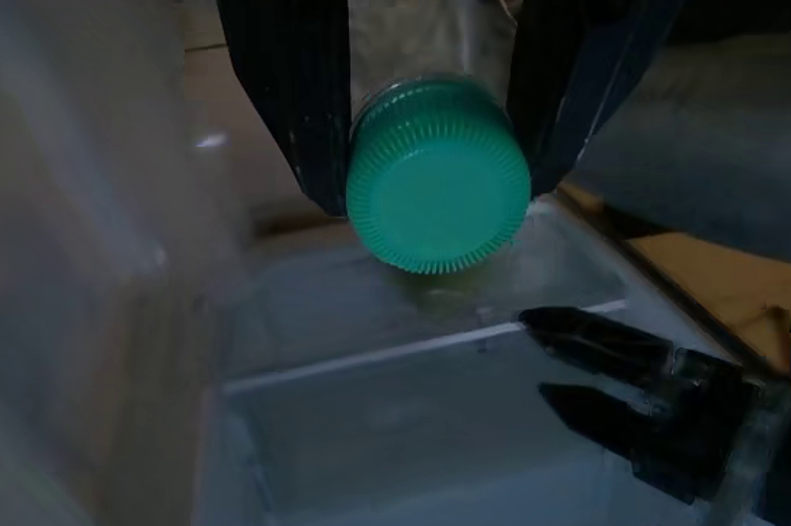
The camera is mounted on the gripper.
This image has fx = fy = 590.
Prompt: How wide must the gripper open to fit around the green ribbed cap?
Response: Approx. 1.1 inches.

